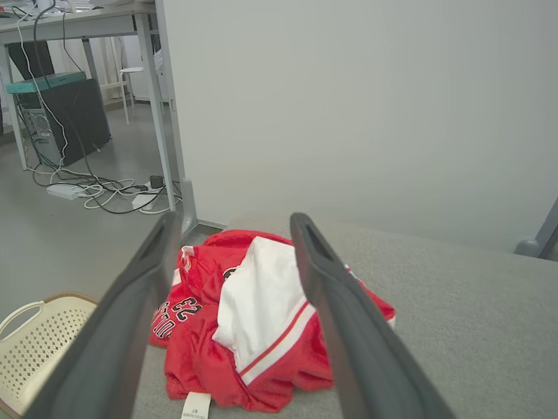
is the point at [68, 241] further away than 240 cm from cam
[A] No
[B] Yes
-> [A]
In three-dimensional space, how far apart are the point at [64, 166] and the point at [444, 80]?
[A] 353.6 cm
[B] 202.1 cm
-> [B]
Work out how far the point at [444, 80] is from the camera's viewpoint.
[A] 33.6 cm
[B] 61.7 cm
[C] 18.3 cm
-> [B]
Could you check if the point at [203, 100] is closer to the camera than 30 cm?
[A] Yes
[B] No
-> [B]
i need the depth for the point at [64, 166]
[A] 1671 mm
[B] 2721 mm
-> [A]
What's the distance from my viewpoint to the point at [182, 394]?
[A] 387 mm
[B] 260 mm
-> [B]
